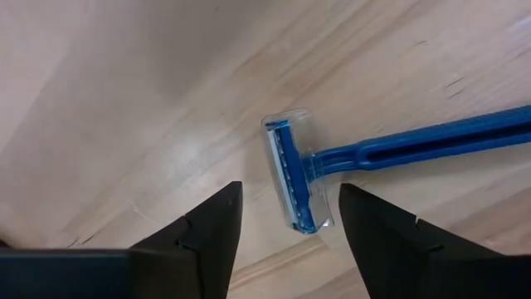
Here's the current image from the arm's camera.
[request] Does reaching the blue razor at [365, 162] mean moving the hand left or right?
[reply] right
